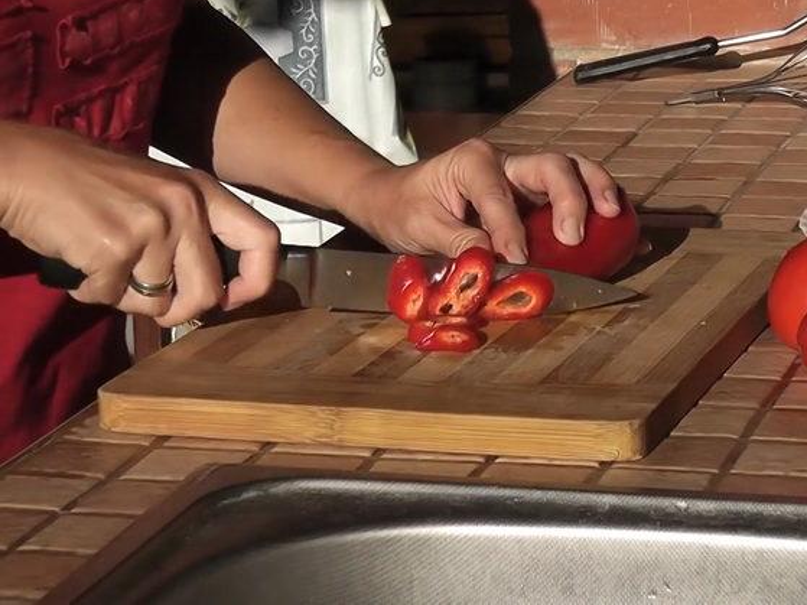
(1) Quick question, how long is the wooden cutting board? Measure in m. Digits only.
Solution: 0.33
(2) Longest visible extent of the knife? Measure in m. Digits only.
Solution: 0.32
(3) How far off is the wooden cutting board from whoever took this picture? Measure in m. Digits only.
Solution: 1.47
